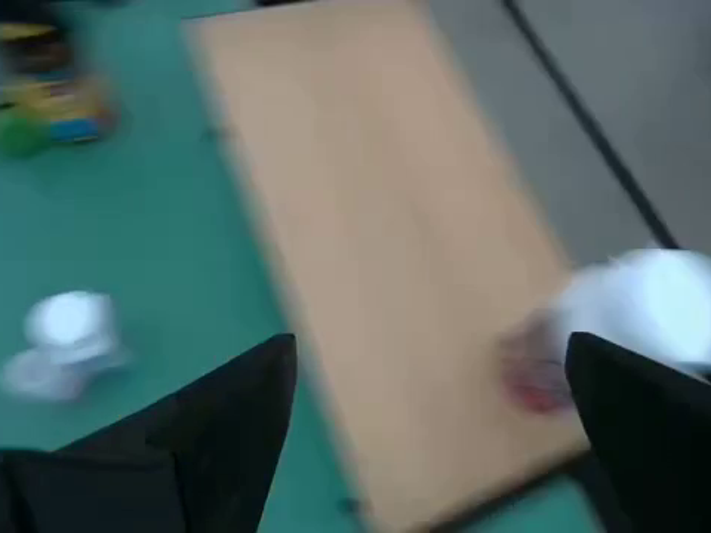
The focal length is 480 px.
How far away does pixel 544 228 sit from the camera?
13.60 inches

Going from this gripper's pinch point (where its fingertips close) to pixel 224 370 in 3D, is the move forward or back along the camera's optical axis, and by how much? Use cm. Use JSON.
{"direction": "back", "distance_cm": 2.3}

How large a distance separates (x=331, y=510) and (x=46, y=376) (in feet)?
0.783

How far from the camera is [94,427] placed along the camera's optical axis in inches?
15.57

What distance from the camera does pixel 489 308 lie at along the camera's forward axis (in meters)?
0.315

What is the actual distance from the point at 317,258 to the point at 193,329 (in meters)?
0.179

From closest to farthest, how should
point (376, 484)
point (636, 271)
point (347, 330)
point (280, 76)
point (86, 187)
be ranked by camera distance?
point (636, 271) → point (376, 484) → point (347, 330) → point (280, 76) → point (86, 187)

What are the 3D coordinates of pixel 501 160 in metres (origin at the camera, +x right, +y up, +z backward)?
(0.114, 0.083, -0.368)

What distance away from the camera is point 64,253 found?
0.447m

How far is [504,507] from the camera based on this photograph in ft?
1.321

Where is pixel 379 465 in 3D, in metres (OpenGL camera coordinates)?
(0.014, -0.113, -0.270)

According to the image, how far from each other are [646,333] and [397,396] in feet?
0.467

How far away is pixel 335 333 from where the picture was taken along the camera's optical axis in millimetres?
298

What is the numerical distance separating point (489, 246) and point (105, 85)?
44.2 cm

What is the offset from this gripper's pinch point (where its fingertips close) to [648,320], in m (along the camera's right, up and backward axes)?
(0.107, -0.004, -0.086)

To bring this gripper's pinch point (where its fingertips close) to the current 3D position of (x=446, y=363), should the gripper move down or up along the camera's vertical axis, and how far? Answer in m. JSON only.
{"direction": "down", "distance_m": 0.042}

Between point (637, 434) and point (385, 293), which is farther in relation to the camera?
point (385, 293)

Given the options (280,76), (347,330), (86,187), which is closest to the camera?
(347,330)

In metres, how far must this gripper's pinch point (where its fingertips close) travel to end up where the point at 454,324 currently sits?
0.206

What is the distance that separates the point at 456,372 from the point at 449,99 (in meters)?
0.221

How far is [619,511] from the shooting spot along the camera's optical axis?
41.2 cm

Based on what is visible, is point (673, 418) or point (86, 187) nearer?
point (673, 418)

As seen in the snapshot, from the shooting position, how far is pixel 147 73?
53.5 centimetres

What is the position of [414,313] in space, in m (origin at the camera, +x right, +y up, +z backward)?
(0.038, -0.030, -0.309)

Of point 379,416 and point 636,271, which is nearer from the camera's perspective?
point 636,271

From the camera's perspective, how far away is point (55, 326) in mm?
344

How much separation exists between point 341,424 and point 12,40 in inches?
15.24
